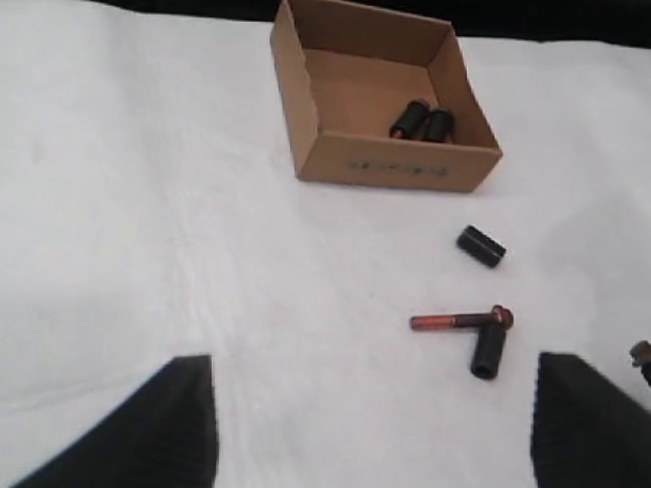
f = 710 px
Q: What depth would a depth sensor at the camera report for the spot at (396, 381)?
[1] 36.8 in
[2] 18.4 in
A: 2
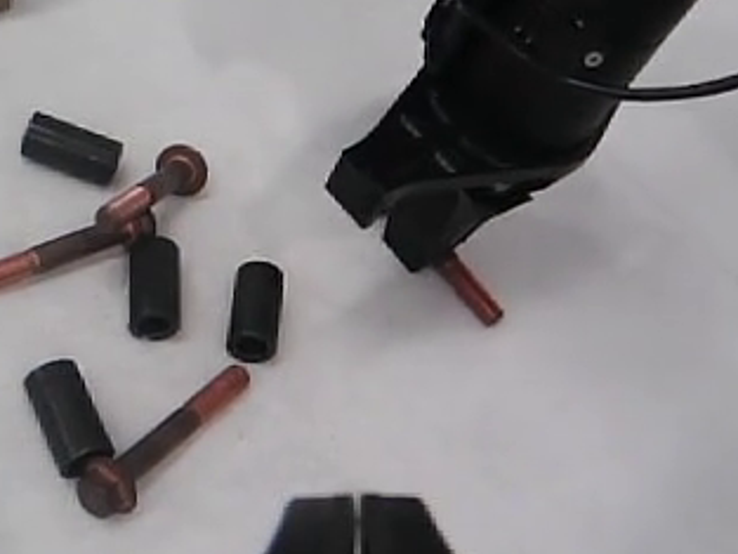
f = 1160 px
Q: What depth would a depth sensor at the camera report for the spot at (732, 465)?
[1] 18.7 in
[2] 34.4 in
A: 1
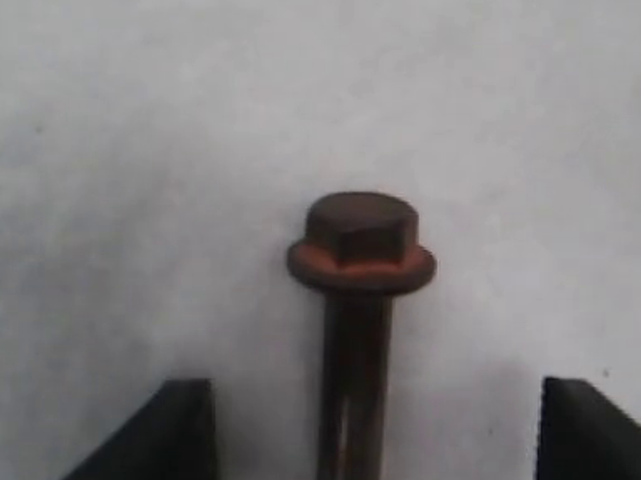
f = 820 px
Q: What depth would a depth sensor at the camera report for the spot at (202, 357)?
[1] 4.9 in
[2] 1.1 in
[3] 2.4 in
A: 1
